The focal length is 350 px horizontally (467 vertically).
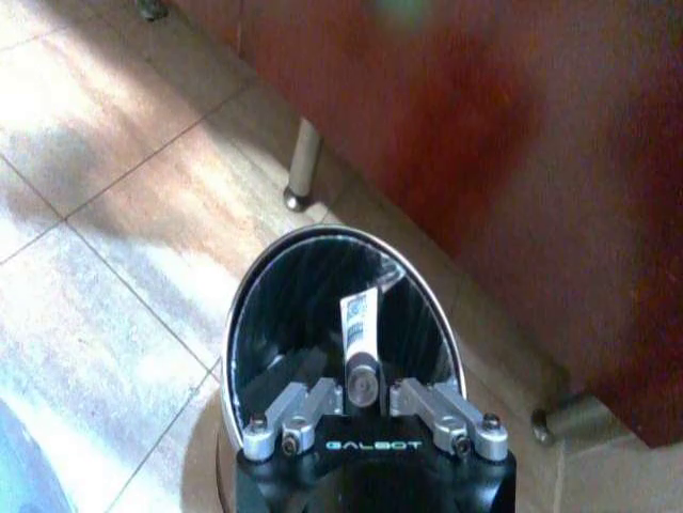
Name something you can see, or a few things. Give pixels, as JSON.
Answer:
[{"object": "dark trash bin", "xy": [320, 311]}]

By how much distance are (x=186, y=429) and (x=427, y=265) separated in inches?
21.26

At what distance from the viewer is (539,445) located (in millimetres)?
673

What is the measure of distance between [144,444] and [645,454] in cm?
76.6

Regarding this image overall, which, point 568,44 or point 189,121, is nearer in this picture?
point 568,44

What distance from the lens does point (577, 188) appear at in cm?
39.4

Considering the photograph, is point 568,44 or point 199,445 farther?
point 199,445

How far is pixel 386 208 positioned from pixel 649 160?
51.4 centimetres

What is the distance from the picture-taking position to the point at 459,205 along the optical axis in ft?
1.59

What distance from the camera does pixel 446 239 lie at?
523mm

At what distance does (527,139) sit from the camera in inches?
15.67

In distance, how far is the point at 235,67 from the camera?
0.90 meters

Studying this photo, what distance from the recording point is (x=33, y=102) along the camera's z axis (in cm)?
71.1

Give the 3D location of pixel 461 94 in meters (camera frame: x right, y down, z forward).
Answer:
(0.143, -0.152, 0.414)

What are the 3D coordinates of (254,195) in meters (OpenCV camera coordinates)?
(-0.197, -0.115, 0.776)

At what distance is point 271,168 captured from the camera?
813 mm

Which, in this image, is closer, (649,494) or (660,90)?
(660,90)

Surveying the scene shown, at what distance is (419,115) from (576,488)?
0.56 m
